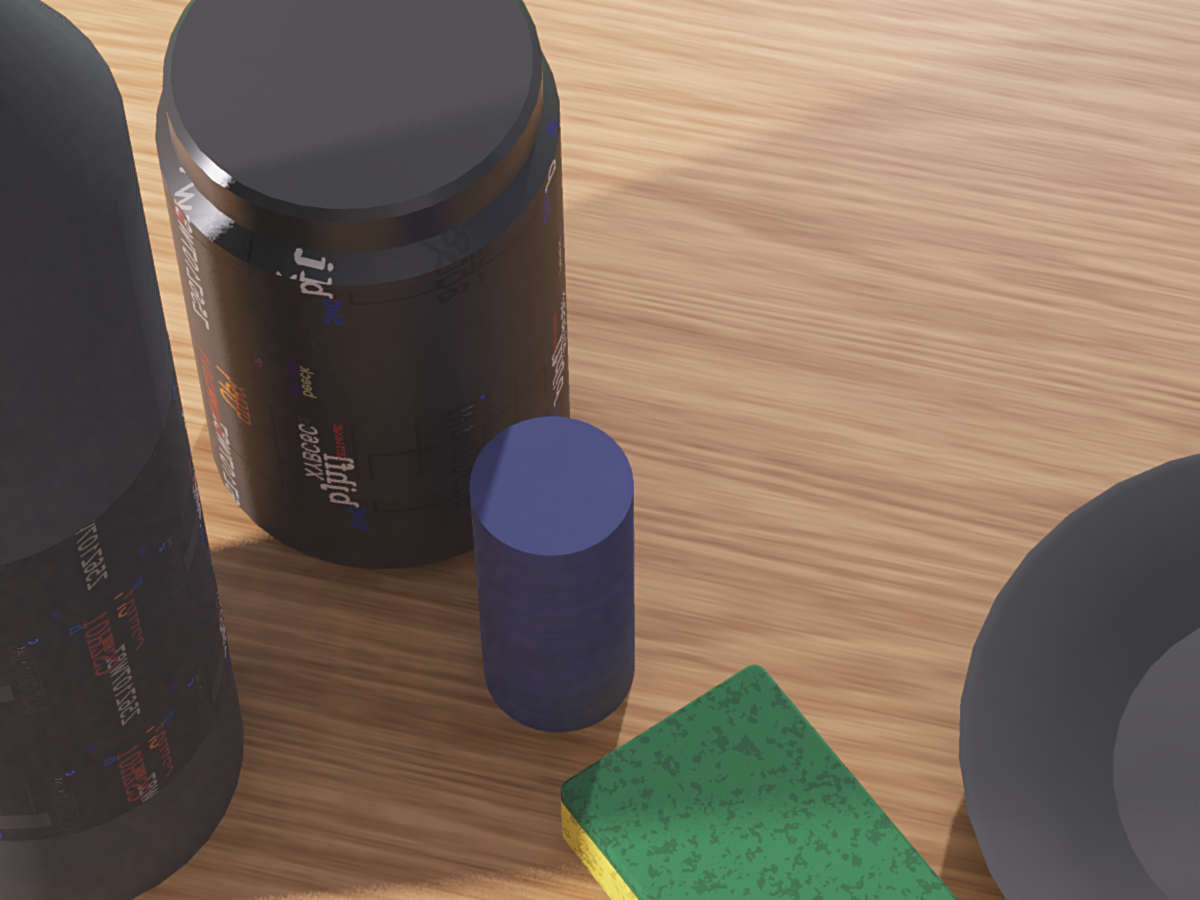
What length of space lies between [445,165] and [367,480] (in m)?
0.103

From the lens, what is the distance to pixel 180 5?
39.41 inches

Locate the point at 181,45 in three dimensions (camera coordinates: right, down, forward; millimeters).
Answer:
(-91, -88, 808)

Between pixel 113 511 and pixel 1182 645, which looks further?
pixel 1182 645

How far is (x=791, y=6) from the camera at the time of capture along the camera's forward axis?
0.998 metres

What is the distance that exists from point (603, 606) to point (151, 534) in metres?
0.125

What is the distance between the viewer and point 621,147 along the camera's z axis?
973mm

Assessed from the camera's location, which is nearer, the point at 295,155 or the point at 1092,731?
the point at 295,155

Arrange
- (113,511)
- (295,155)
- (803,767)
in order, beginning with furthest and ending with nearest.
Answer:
(803,767) → (295,155) → (113,511)

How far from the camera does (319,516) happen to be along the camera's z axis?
882 millimetres

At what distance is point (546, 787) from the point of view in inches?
34.34

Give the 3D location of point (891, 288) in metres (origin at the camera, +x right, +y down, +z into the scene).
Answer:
(0.074, -0.041, 0.948)

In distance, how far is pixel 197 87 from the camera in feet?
2.631

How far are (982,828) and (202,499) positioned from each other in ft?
0.694

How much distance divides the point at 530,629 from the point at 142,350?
15.6 centimetres

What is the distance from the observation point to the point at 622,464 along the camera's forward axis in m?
0.824

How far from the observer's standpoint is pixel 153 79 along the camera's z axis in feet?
3.239
